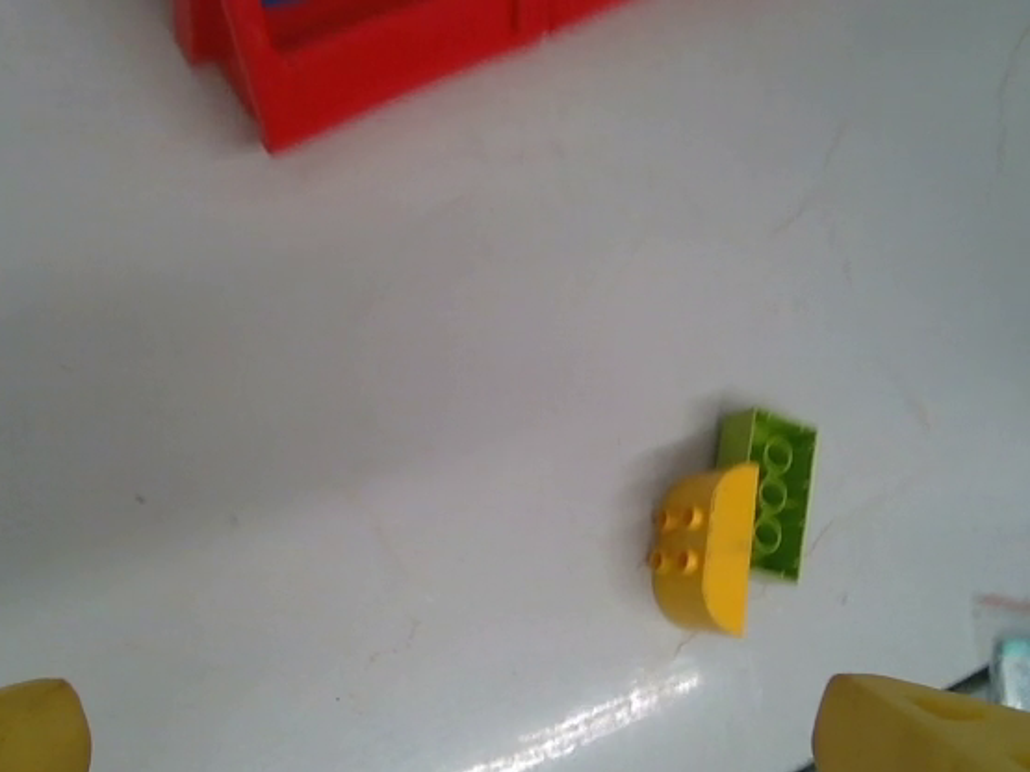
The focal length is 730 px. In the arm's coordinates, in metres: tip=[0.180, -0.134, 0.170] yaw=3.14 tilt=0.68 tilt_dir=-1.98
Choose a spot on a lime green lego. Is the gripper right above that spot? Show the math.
Lime green lego: pixel (759, 437)
Going straight down, the gripper lands at: (303, 628)
Offset right in the picture ≈ 0.181 m
Offset up in the picture ≈ 0.069 m
Picture right, in the arm's axes = (cos(yaw), sin(yaw)) = (cos(3.14), sin(3.14)) = (-1.000, 0.002)
Picture up, in the arm's axes = (-sin(yaw), cos(yaw)) = (-0.002, -1.000)
Move = offset right × picture right + offset up × picture up = 0.181 × (-1.000, 0.002) + 0.069 × (-0.002, -1.000) = (-0.181, -0.069) m
New position = tip + move = (0.180, -0.134) + (-0.181, -0.069) = (-0.001, -0.203) m
Length of the move = √((-0.181)² + (-0.069)²) = 0.194 m
Lined up (within 0.02 m)? 0.194 ≥ 0.02, so no
